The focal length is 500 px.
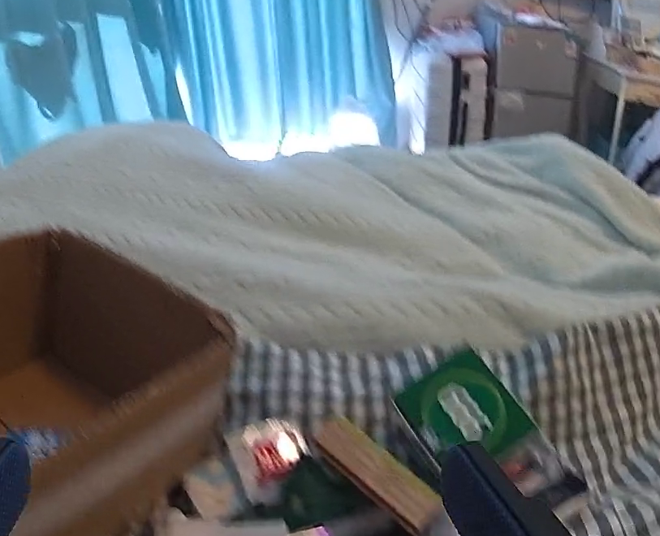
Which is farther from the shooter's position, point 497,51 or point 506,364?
point 497,51

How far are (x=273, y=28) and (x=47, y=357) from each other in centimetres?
221.1

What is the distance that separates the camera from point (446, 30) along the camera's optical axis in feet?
6.667

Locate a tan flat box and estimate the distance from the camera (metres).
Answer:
[374, 476], 0.322 metres

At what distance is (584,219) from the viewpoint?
0.694 m

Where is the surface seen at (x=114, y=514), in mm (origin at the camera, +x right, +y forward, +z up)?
(-133, 269, -158)

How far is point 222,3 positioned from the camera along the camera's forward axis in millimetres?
2176

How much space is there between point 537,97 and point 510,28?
329mm

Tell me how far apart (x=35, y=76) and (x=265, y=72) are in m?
1.480

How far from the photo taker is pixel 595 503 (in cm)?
29.6

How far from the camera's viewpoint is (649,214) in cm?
67.2

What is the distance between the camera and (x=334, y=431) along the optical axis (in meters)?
0.343

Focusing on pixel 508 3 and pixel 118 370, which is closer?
pixel 118 370

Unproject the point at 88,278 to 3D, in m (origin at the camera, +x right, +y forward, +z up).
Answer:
(-0.218, 0.416, -0.008)

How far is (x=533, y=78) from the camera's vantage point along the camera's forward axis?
6.428 ft

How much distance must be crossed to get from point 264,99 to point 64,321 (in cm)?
221.5

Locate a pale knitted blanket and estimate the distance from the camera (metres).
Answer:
(334, 248), 0.644 metres

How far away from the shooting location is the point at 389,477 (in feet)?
1.046

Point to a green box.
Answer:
(463, 411)

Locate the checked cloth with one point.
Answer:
(658, 476)
